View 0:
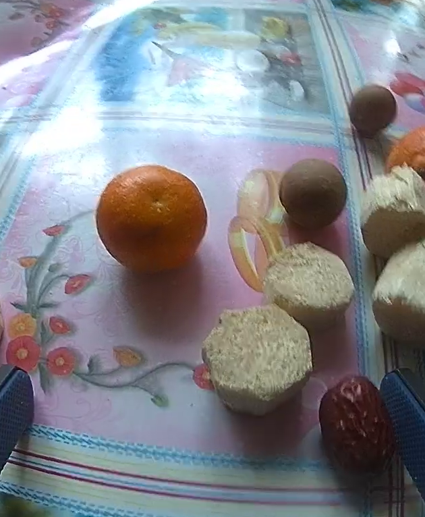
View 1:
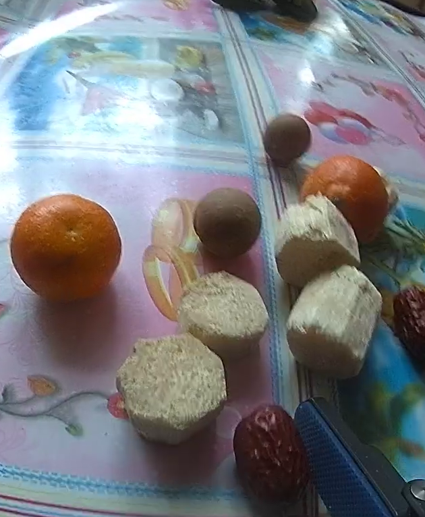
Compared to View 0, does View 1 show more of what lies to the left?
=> No.
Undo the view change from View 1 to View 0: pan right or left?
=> Right.
